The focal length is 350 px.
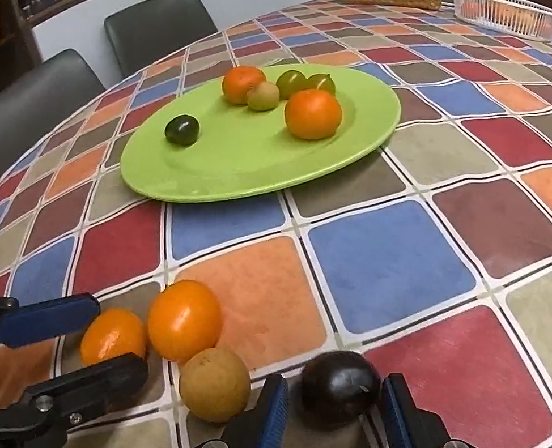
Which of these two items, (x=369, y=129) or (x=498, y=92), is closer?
(x=369, y=129)

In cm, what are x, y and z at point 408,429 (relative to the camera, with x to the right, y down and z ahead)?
(3.2, 5.1, 7.1)

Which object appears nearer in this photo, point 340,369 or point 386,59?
point 340,369

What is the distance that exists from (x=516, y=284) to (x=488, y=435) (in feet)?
0.255

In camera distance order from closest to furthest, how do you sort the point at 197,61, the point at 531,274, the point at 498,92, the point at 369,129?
the point at 531,274, the point at 369,129, the point at 498,92, the point at 197,61

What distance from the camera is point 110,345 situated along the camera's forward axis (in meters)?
0.131

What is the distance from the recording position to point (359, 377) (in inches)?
4.15

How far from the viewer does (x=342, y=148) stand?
0.212 metres

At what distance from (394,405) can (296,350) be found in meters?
0.060

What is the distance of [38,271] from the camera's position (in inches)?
8.69

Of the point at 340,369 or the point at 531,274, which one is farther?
the point at 531,274

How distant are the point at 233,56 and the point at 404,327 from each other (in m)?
0.479

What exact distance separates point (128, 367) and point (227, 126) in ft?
0.720

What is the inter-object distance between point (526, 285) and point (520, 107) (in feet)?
0.764

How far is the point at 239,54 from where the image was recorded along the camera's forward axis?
0.499m

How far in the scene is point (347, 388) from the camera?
103 millimetres

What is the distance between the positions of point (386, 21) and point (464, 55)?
0.253 m

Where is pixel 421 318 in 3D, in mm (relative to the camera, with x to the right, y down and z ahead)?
(62, 40, 138)

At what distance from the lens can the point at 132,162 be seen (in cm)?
25.3

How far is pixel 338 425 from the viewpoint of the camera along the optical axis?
113 millimetres

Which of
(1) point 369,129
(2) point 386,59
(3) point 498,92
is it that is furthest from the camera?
(2) point 386,59

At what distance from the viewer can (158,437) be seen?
12.1cm

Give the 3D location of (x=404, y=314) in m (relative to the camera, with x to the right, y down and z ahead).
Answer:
(0.056, 0.039, 0.141)
